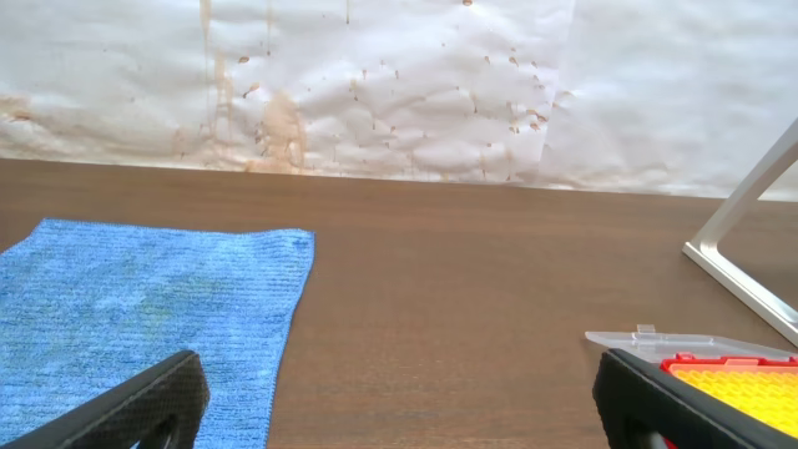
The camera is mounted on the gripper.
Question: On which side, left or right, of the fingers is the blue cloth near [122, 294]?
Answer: Left.

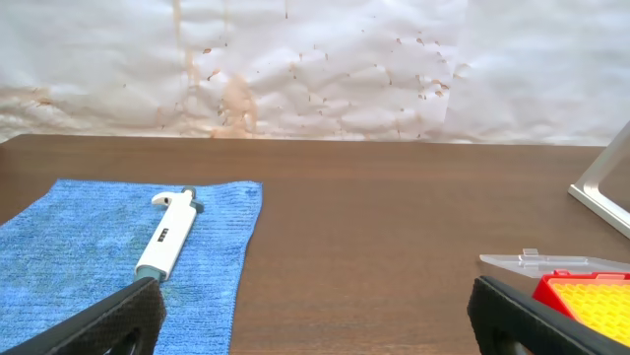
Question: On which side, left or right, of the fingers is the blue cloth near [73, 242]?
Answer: Left.

